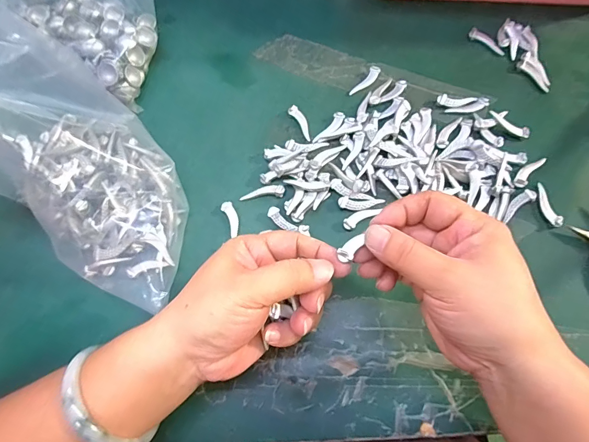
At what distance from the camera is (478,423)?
259 mm

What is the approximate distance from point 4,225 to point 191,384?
9.25 inches

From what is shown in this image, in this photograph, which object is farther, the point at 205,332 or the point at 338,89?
the point at 338,89

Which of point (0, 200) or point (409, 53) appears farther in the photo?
point (409, 53)

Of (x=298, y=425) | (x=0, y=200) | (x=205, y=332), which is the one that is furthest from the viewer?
(x=0, y=200)

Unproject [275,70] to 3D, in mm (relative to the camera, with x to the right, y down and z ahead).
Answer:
(-19, -154, 383)

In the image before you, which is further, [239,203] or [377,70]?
[377,70]

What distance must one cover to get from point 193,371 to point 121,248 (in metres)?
0.133

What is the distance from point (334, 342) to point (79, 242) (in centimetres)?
21.8

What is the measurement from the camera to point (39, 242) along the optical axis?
0.316 m

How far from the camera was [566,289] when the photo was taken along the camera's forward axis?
0.287 meters

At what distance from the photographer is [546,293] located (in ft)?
0.949

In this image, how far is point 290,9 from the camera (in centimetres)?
40.8

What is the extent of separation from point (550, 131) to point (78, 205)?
40.9cm

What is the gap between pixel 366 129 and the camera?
0.335m

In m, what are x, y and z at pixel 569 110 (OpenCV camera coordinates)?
(0.251, -0.101, 0.343)

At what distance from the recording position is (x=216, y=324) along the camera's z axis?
202mm

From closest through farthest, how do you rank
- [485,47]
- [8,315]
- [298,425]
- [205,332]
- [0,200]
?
[205,332]
[298,425]
[8,315]
[0,200]
[485,47]

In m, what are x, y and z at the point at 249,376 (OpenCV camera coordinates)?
(-0.033, 0.114, 0.274)

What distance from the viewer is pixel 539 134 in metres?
0.335

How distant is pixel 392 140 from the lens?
1.104 ft

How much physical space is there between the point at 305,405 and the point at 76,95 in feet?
1.014
